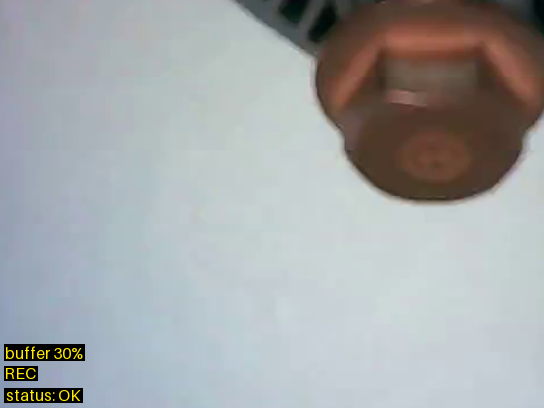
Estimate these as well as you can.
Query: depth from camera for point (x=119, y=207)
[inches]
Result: It's 11.9in away.
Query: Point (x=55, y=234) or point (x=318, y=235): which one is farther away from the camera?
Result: Probably point (x=55, y=234).
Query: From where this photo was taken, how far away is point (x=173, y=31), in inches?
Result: The depth is 10.8in.
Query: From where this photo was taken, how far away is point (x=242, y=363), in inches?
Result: Maybe 11.8in.
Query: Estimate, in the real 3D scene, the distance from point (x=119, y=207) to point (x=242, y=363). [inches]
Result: ~4.5in
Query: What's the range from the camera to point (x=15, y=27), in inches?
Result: Around 11.8in.
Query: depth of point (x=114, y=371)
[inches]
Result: The depth is 12.7in.
